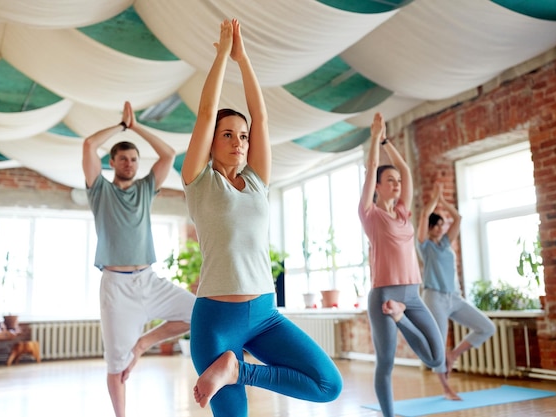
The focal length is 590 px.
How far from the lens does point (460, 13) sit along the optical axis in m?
4.24

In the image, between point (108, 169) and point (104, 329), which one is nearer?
point (104, 329)

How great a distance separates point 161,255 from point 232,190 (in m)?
8.80

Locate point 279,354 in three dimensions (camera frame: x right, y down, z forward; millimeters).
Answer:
(5, 468, 1893)

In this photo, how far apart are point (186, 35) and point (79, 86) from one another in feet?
4.84

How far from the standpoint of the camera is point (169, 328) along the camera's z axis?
126 inches

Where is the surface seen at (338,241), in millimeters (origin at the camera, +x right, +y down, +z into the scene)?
(887, 484, 8685)

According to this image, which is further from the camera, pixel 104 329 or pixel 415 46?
pixel 415 46

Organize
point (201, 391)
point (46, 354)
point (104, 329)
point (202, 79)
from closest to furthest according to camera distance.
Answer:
point (201, 391), point (104, 329), point (202, 79), point (46, 354)

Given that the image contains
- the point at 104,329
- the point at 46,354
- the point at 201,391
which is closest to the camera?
the point at 201,391

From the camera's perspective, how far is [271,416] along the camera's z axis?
149 inches

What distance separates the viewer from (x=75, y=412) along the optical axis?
413 centimetres

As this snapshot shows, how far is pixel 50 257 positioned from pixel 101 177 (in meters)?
7.04

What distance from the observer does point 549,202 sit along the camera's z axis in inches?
204

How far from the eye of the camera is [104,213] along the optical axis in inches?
124

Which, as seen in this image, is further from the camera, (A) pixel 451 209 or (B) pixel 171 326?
(A) pixel 451 209

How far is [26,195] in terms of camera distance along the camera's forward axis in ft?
30.9

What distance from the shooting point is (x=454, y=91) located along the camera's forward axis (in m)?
5.66

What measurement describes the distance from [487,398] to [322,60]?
2775 millimetres

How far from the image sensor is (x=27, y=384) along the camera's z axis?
239 inches

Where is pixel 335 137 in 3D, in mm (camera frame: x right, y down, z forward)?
(762, -942, 7851)

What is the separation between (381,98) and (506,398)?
3.03 m

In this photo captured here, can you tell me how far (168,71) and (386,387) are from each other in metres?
3.28
